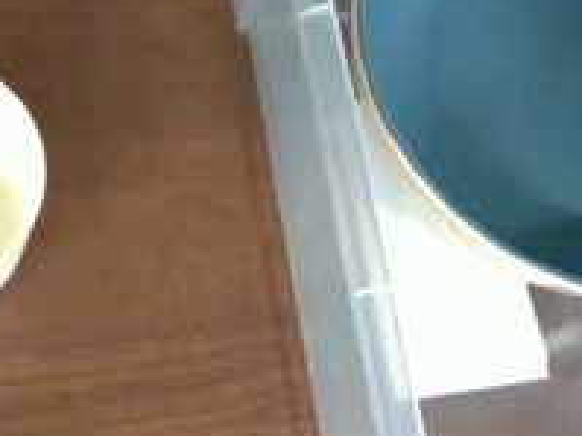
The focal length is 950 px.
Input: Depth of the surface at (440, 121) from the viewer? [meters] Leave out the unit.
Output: 0.402
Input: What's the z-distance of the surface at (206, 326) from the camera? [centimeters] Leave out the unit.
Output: 37.6
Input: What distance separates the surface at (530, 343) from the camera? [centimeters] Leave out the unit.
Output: 40.2
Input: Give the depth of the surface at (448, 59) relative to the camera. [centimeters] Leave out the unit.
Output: 41.1
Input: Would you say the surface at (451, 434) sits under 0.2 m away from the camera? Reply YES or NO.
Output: NO
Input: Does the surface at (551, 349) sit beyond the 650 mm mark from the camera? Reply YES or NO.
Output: NO
